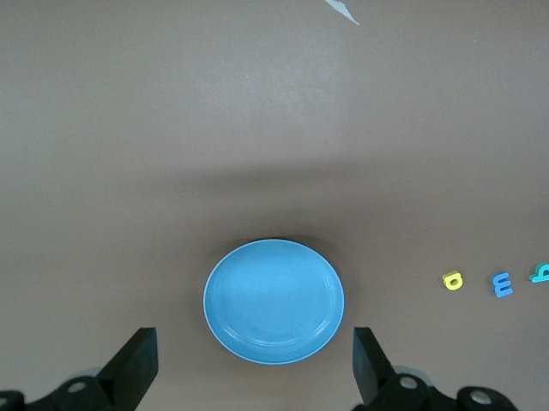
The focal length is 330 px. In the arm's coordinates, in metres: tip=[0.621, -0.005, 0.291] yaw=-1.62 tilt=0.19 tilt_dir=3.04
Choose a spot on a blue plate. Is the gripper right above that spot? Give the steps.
Blue plate: pixel (273, 293)
Where the gripper would land: (271, 193)
Gap right in the picture ≈ -0.002 m
Gap up in the picture ≈ -0.146 m
Picture right, in the arm's axes = (cos(yaw), sin(yaw)) = (cos(-1.62), sin(-1.62)) = (-0.049, -0.999)
Picture up, in the arm's axes = (-sin(yaw), cos(yaw)) = (0.999, -0.049)
Move = gap right × picture right + gap up × picture up = -0.002 × (-0.049, -0.999) + (-0.146) × (0.999, -0.049) = (-0.146, 0.009) m
Target = tip + move = (0.621, -0.005) + (-0.146, 0.009) = (0.475, 0.004) m
Distance to move = √((-0.146)² + 0.009²) = 0.146 m
Lined up (within 0.02 m)? 0.146 ≥ 0.02, so no
